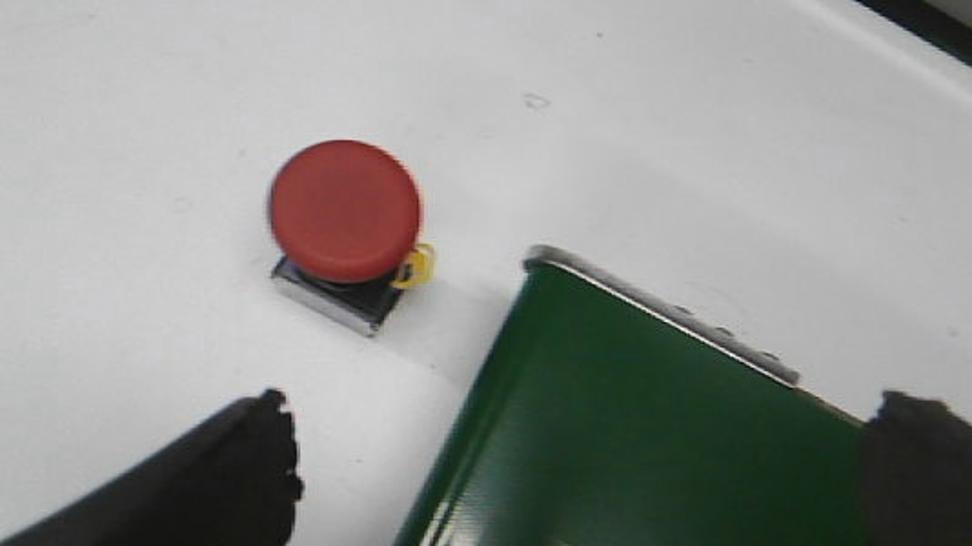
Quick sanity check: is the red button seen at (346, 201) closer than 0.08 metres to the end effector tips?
no

